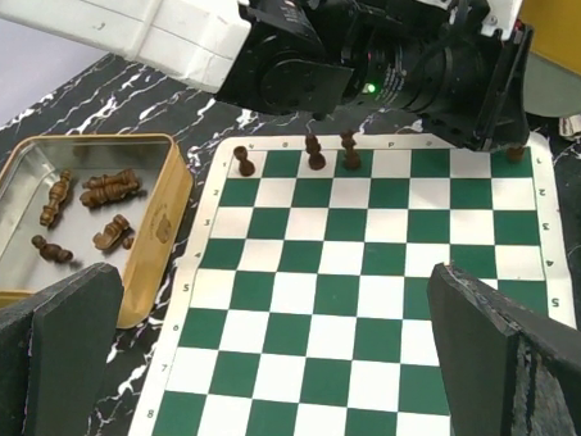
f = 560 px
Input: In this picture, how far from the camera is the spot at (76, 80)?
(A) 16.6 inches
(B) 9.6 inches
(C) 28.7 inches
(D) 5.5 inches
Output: C
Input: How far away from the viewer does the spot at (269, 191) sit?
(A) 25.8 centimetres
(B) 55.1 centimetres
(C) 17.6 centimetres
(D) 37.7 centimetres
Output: B
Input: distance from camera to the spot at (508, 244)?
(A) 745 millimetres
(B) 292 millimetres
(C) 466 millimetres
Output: C
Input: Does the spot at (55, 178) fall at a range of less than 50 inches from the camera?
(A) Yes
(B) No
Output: A
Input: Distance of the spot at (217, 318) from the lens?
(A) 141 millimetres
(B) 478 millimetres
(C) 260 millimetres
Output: B
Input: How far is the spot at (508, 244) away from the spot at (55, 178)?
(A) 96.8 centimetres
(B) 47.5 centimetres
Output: B
